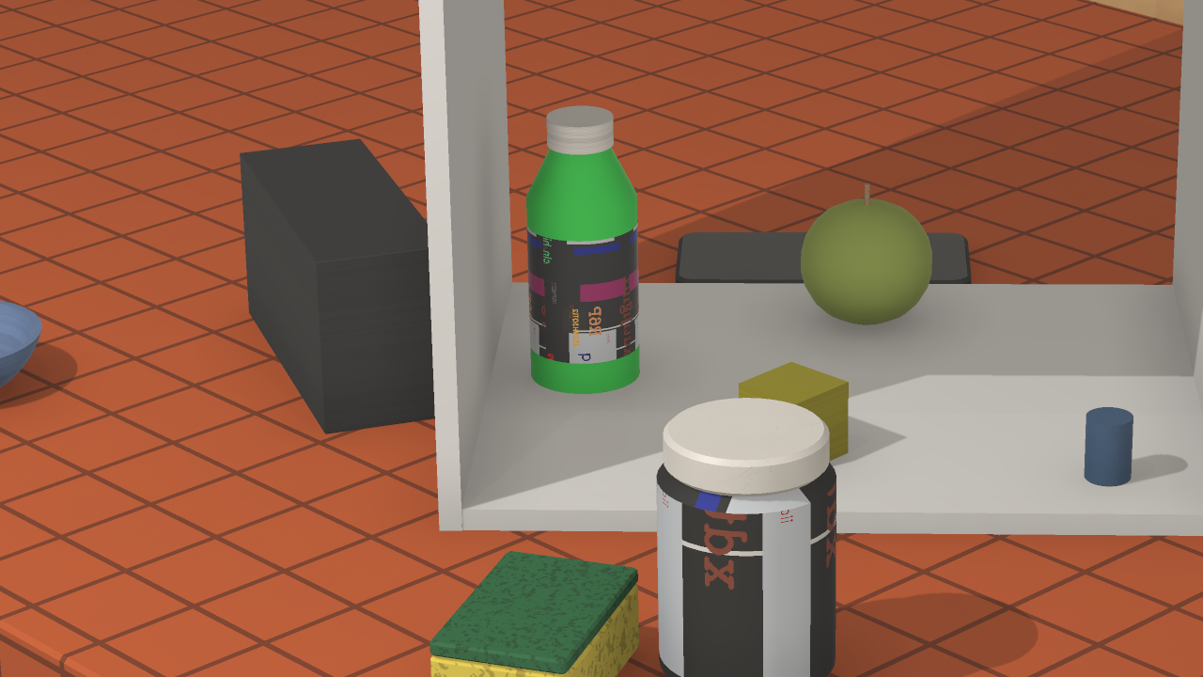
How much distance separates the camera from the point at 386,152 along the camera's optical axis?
204.1 cm

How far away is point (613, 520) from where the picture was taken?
1.581 meters

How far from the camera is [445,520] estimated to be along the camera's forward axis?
1.585m

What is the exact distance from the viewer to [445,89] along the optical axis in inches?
59.54

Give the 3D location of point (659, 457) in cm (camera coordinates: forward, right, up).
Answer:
(163.0, 2.5, -5.2)

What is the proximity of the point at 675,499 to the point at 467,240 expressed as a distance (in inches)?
9.29

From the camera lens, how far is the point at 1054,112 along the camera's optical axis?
2083 millimetres

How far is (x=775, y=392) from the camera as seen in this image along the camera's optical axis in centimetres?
160.8

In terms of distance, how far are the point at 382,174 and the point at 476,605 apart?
0.371 meters

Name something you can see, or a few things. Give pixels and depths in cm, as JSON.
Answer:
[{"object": "block", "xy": [340, 282], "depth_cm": 166.0}, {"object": "jar", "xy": [746, 542], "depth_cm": 140.1}]

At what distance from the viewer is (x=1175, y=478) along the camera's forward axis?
1599mm

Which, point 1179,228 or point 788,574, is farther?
point 1179,228

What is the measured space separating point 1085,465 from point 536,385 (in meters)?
0.264

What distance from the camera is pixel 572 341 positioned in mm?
1688

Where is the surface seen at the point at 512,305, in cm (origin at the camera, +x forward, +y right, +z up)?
(180.1, -4.3, 1.6)

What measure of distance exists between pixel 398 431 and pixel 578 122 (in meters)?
0.162

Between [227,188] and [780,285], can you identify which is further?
[227,188]

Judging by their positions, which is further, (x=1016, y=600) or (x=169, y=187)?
(x=169, y=187)
